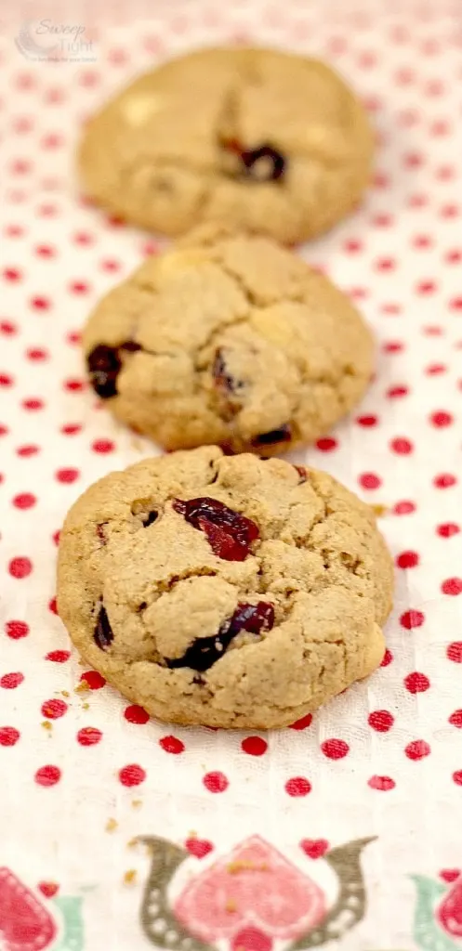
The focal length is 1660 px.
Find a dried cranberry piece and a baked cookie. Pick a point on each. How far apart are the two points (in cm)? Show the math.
Dried cranberry piece: at (226, 635), depth ≈ 33.2 cm
Baked cookie: at (224, 586), depth ≈ 33.5 cm
Gap across the image ≈ 1.0 cm
Depth gap = 33.5 - 33.2 = 0.3 cm
Straight-line distance = √(gap across the image² + depth gap²) = √(1.0² + 0.3²) = 1.0 cm
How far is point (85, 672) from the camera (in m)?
0.348
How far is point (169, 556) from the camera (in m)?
0.342
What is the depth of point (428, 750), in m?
0.338
